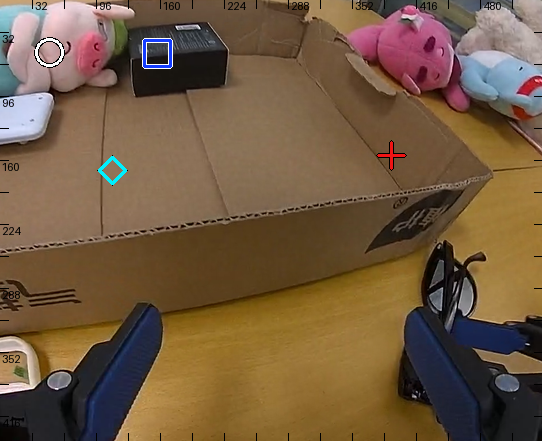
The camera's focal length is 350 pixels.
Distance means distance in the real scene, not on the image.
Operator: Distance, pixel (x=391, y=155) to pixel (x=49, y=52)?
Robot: 0.340m
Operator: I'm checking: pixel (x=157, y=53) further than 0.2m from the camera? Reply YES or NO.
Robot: YES
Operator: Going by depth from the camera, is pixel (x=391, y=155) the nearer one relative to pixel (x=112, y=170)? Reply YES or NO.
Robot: NO
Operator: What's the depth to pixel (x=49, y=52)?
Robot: 0.252m
